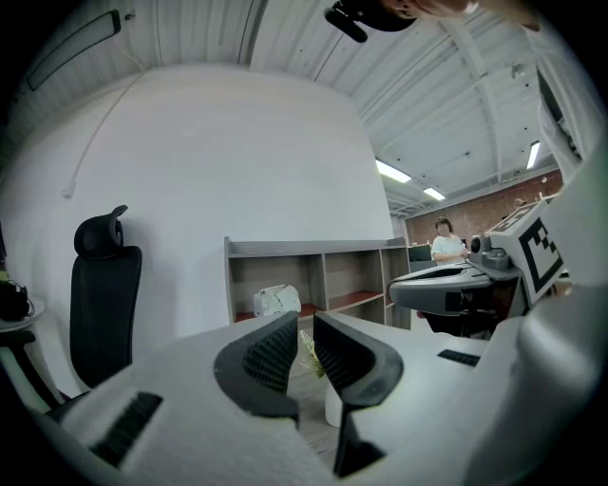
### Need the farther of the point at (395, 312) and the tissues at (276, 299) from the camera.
The point at (395, 312) lies farther out.

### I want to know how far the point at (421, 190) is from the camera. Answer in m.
About 3.229 m.

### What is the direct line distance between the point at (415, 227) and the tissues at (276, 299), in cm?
Best guess: 637.6 cm.

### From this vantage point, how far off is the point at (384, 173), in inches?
The camera is 76.8 in from the point at (384, 173).

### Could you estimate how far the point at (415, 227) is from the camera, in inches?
It's about 193.0 in away.

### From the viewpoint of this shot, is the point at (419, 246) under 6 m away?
Yes

